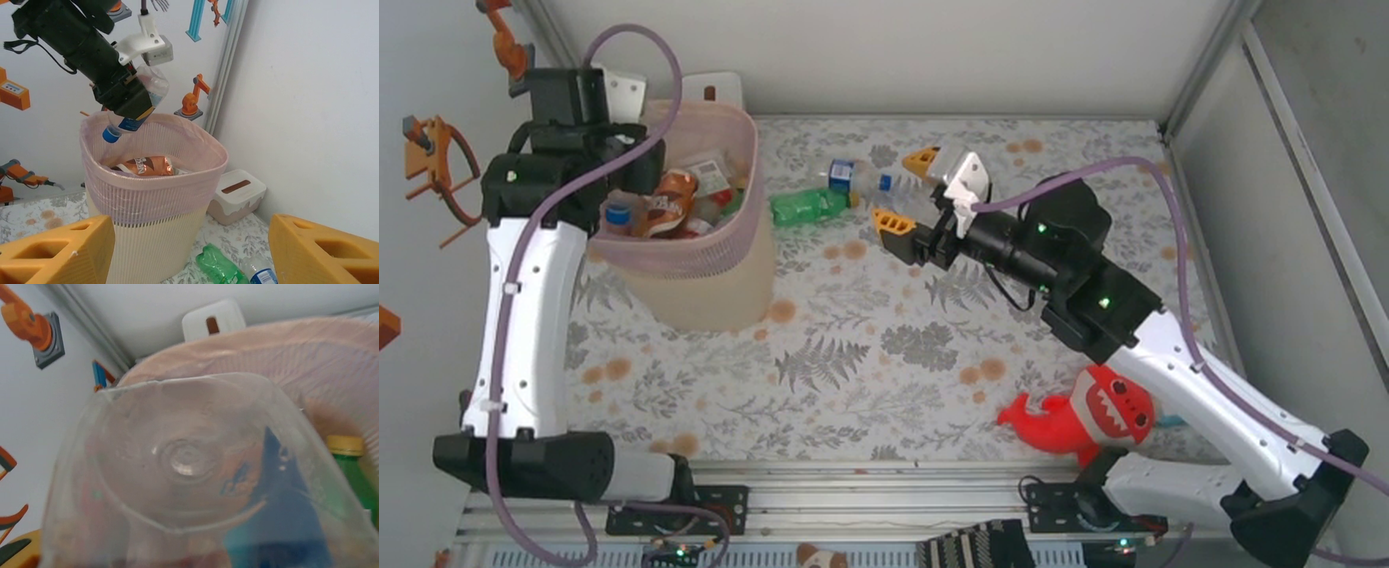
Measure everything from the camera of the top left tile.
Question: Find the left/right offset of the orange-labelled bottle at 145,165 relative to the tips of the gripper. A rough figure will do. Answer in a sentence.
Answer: Seen from the wrist camera, the orange-labelled bottle at 145,165 is offset from the fingertips by 9 centimeters left.

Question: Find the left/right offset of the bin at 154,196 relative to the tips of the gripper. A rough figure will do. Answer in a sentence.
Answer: Seen from the wrist camera, the bin at 154,196 is offset from the fingertips by 5 centimeters left.

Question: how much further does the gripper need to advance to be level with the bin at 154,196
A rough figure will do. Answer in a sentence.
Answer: To be level with the bin at 154,196, the gripper must still advance 20 centimeters.

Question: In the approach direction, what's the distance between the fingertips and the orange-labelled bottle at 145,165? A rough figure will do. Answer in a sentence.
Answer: The approach-axis offset between the TCP and the orange-labelled bottle at 145,165 is 32 centimeters.

